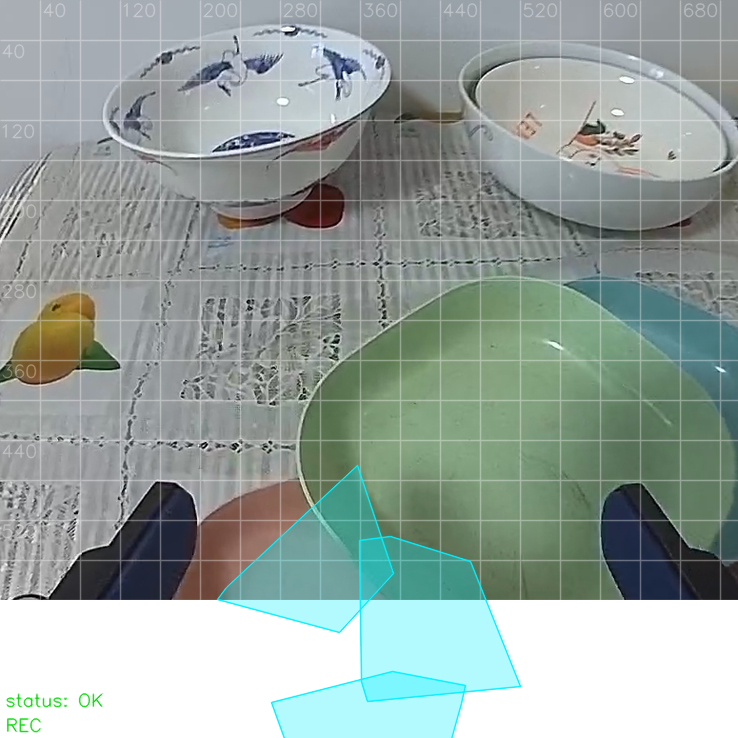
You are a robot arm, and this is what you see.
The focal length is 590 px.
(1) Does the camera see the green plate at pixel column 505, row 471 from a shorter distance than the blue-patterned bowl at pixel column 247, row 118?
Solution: Yep.
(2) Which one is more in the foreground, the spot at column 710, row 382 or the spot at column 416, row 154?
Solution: The spot at column 710, row 382.
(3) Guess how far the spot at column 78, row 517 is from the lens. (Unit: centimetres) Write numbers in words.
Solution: Twenty-three centimetres.
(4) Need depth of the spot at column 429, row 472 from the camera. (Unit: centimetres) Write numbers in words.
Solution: Twenty-one centimetres.
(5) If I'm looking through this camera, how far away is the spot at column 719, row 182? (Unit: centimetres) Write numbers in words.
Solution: Thirty centimetres.
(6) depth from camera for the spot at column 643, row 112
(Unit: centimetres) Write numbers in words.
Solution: Forty centimetres.
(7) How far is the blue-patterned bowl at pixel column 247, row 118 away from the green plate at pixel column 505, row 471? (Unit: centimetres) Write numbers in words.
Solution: Thirty-two centimetres.
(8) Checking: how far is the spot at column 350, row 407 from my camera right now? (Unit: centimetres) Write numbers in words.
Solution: Twenty-one centimetres.
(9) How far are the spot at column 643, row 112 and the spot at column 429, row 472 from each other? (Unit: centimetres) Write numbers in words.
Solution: Thirty-four centimetres.
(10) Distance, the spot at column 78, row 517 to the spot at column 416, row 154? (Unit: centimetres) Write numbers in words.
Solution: Thirty-two centimetres.
